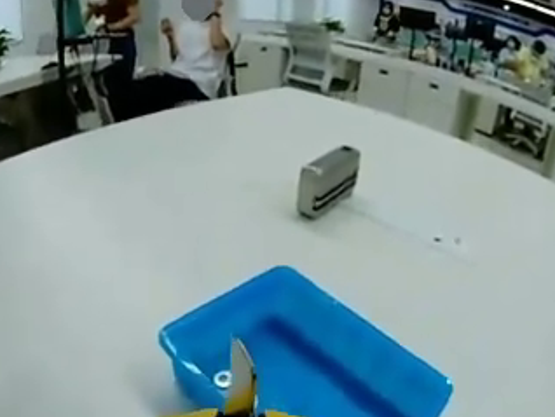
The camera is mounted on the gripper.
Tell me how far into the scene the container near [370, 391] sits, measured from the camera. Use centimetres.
Depth: 24.5 cm.
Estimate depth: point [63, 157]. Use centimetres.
Roughly 57.3 cm.
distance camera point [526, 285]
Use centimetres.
I'd say 38.4 cm.
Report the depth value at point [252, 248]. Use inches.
Estimated at 15.7 in.
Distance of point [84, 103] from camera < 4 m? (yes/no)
Yes.
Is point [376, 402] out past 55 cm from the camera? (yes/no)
No.
